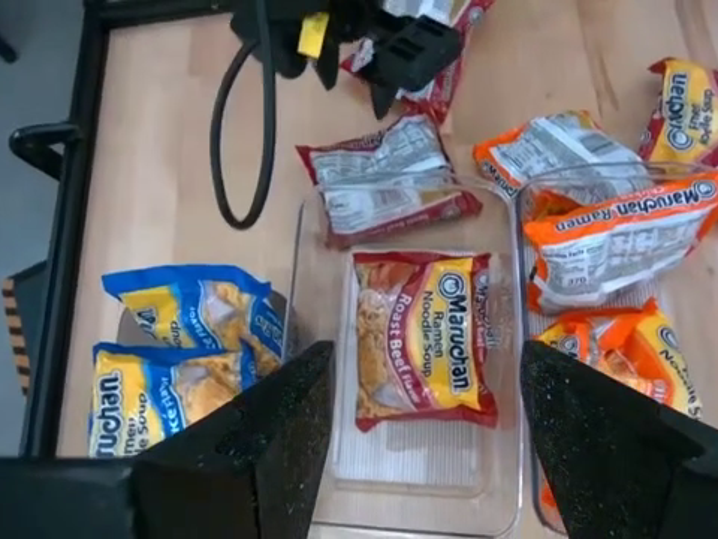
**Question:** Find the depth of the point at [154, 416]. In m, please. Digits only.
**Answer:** 0.329

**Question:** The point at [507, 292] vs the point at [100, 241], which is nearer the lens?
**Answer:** point at [507, 292]

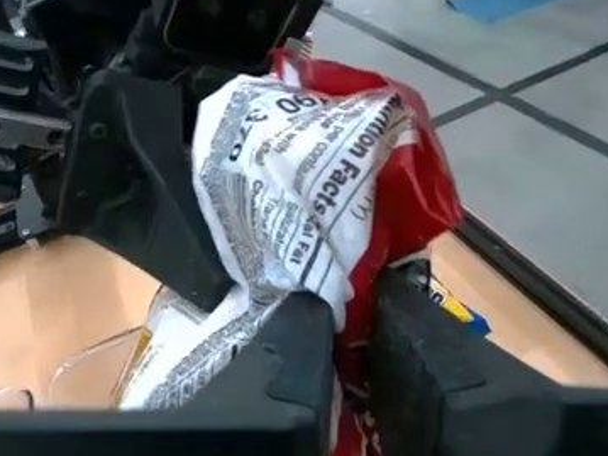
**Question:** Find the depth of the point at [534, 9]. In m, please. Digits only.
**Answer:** 2.843

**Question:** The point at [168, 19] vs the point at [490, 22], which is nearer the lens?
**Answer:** point at [168, 19]

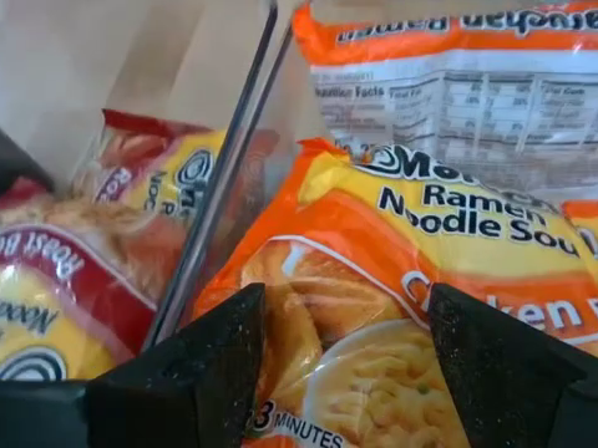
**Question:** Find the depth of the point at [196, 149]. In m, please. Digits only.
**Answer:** 0.195

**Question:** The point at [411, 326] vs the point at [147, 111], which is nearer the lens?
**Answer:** point at [411, 326]

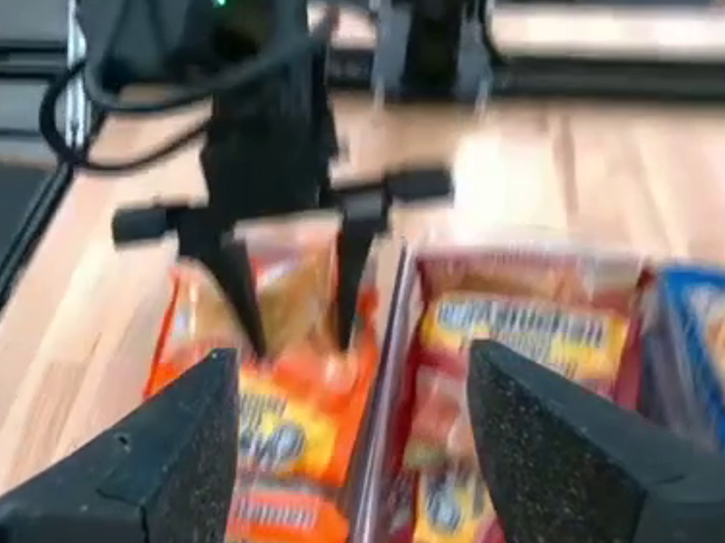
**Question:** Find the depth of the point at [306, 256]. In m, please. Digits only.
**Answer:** 0.376

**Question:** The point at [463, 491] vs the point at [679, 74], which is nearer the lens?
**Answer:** point at [463, 491]

